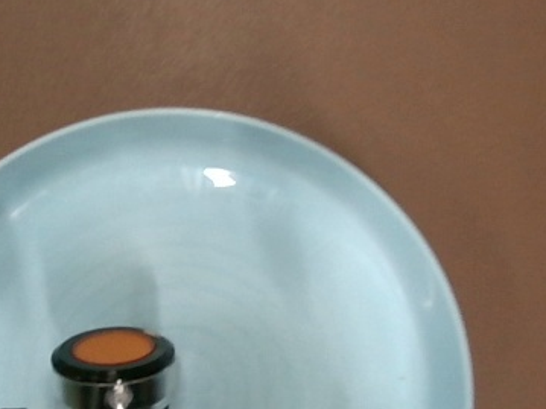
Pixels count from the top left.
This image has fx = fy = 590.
Measure how far the point at (280, 400) and the point at (9, 148) are from each other. Measure in cm.
12.2 cm
What distance is the point at (353, 26) from the camera at in cm?
20.1 cm
Please tell me the depth of the point at (9, 148) as seen from the camera. Measure in cm.
18.8 cm
I'd like the distance from the camera to the point at (247, 271). Measure in cm.
19.4 cm
